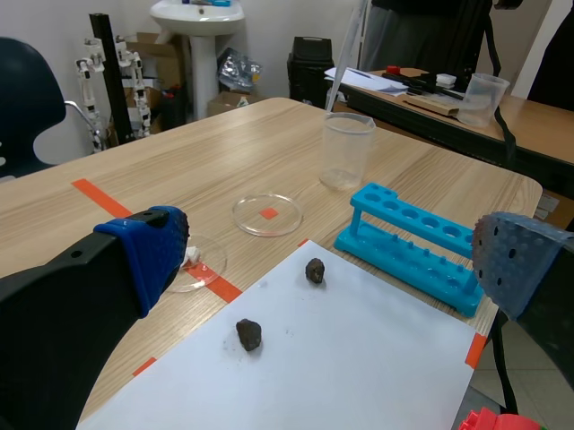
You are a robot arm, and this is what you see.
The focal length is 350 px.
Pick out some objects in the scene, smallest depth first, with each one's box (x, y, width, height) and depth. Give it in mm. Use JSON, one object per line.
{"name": "dark brown rock", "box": [236, 319, 26, 32], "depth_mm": 303}
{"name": "white paper sheet", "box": [78, 242, 396, 188], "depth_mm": 323}
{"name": "dark brown rock", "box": [305, 258, 20, 26], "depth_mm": 373}
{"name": "blue test tube rack", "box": [335, 183, 148, 134], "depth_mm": 376}
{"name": "clear petri dish", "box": [166, 234, 61, 59], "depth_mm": 391}
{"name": "clear petri dish", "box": [232, 194, 70, 42], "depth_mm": 477}
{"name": "clear plastic beaker", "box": [320, 113, 56, 76], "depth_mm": 487}
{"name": "clear plastic beaker", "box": [457, 73, 52, 54], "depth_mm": 842}
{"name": "dark blue chair", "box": [0, 37, 93, 143], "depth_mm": 912}
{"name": "white paper sheet", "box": [325, 68, 82, 28], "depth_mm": 1132}
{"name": "white sink", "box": [150, 0, 95, 36], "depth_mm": 1983}
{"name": "cardboard box", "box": [126, 32, 62, 58], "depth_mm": 2222}
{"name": "black plastic bin", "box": [287, 37, 47, 71], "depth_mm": 2281}
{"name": "cardboard box", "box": [207, 91, 58, 25], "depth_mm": 2356}

